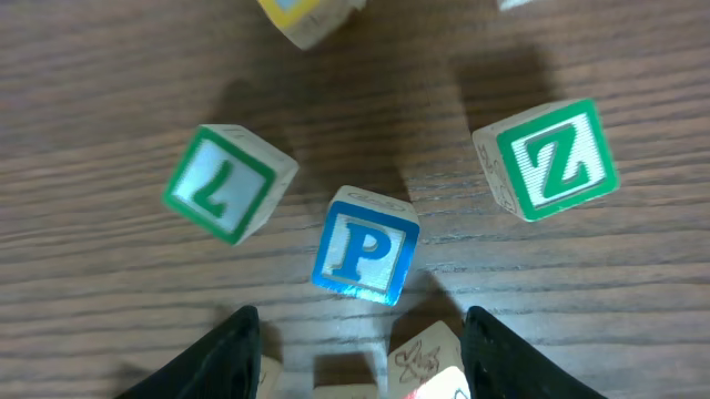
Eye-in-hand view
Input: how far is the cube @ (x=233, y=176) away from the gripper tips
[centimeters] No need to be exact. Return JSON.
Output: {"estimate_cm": 6}
